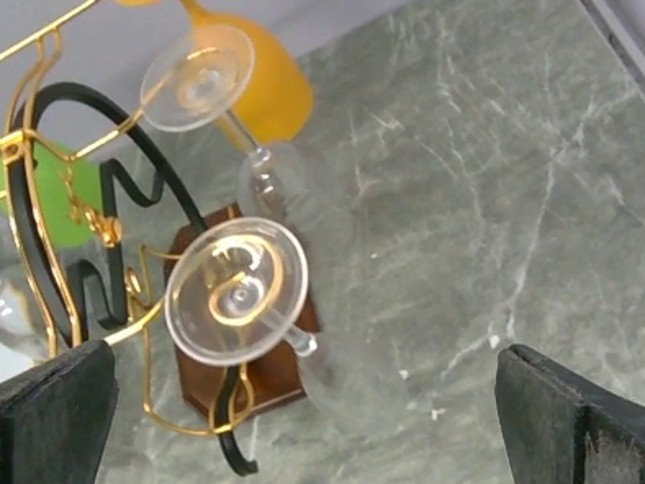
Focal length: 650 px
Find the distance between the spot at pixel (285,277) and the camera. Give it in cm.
28.3

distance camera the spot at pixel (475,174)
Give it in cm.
58.0

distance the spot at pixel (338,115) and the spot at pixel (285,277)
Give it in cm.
41.2

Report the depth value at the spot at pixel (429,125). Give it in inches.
24.5

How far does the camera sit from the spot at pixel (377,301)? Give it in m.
0.559

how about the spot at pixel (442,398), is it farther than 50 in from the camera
no

